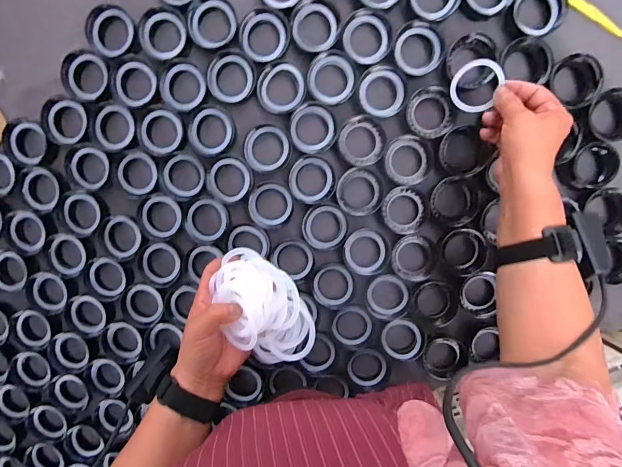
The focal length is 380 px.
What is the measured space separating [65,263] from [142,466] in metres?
0.385

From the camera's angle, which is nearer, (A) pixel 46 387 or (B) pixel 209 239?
(B) pixel 209 239

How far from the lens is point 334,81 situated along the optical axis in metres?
0.556

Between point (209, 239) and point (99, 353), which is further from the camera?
point (99, 353)

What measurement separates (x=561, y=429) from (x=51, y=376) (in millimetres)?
734

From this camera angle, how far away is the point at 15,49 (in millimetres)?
594

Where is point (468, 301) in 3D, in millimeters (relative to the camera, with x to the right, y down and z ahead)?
(239, 105, 580)

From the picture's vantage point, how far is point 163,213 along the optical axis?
0.615 meters

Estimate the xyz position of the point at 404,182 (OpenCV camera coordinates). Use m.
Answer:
(0.134, -0.073, 0.555)

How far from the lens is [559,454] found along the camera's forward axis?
10.06 inches

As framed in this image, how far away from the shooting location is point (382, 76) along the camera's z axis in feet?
1.794

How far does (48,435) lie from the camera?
2.110 ft

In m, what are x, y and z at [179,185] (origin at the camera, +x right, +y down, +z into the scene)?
(-0.200, -0.072, 0.580)

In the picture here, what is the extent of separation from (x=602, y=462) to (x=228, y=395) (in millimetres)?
496

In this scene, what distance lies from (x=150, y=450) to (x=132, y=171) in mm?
405

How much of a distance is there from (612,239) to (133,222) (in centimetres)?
72.7

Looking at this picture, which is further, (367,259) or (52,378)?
(52,378)

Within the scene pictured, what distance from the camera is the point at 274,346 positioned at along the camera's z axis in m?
0.386

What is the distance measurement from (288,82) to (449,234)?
324 millimetres

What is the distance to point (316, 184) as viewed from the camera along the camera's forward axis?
1.883 ft

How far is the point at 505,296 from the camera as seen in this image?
0.416 meters
